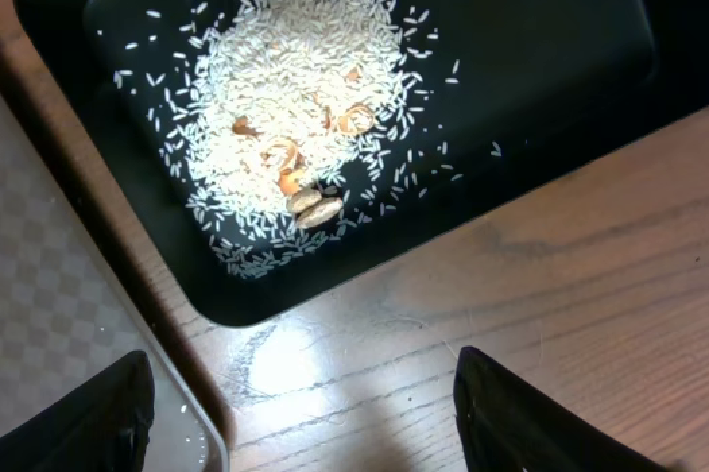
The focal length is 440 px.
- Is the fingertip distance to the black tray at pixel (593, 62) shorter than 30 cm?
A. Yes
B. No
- A.
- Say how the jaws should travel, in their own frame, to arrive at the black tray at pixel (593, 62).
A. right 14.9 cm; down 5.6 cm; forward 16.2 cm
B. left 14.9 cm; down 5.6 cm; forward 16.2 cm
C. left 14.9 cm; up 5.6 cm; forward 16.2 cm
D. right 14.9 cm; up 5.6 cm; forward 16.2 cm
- D.
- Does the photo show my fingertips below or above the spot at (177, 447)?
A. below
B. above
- B.
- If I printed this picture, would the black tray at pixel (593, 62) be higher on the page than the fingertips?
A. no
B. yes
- B.
